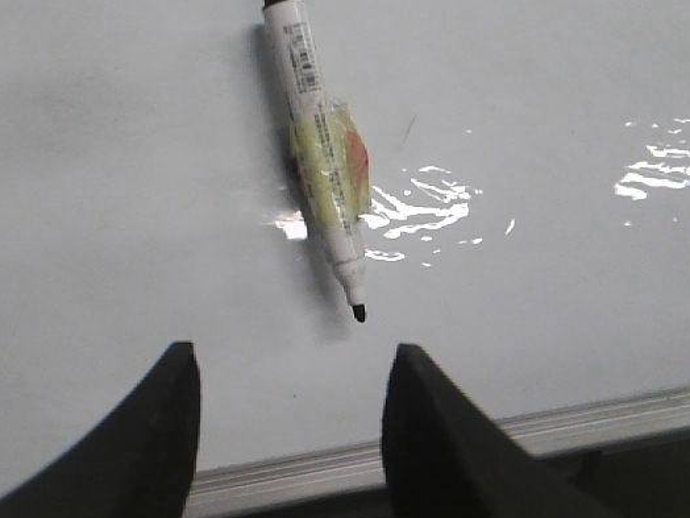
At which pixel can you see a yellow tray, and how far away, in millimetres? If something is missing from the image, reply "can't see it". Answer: can't see it
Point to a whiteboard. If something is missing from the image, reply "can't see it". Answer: (45,177)
